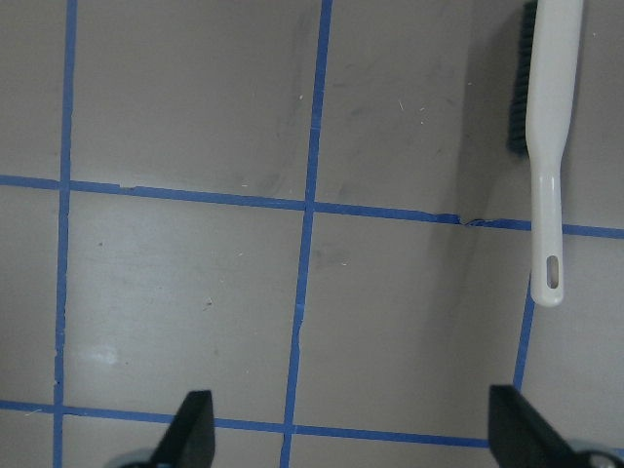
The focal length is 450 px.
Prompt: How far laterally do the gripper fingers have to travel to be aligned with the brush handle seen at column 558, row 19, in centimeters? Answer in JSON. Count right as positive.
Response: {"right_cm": 19.4}

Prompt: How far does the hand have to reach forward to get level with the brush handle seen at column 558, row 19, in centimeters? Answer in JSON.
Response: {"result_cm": 25.0}

